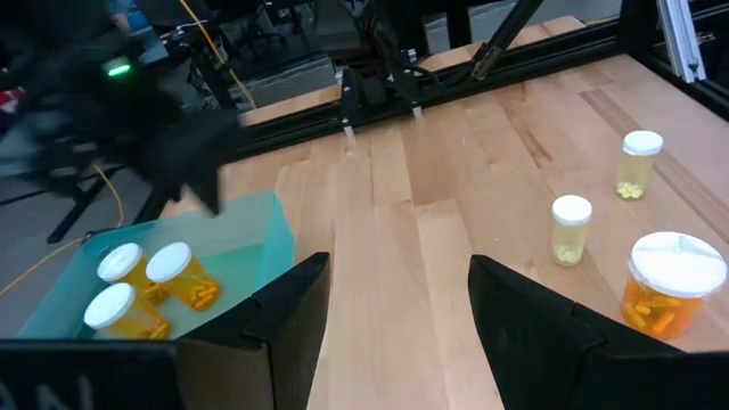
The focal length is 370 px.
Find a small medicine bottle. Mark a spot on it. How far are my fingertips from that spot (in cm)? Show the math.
Where the fingertips would meet: at (402, 273), depth ≈ 11.0 cm
Small medicine bottle: at (641, 142), depth ≈ 30.4 cm
Forward = object depth - fingertip depth = 30.4 - 11.0 = 19.4 cm
Right of the fingertips ≈ 21.8 cm
Down from the fingertips ≈ -7.4 cm
Total distance = √(forward² + right² + down²) = √(19.4² + 21.8² + (-7.4)²) = 30.1 cm
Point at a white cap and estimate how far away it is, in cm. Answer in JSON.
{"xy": [677, 263], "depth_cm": 22.1}
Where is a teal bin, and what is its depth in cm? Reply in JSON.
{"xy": [239, 240], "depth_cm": 44.3}
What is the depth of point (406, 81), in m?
0.56
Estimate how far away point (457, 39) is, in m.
1.00
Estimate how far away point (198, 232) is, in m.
0.43
